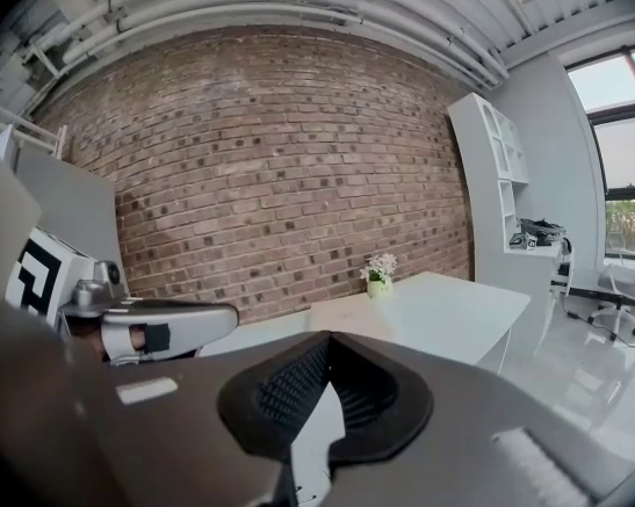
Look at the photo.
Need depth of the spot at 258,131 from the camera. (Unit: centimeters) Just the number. 69.1
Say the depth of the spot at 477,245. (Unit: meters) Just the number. 1.020
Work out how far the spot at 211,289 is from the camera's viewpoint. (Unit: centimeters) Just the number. 71.3
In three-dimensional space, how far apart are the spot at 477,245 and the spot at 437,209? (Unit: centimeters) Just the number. 47.7
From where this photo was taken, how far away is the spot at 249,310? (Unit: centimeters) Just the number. 76.0
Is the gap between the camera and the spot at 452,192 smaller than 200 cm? yes
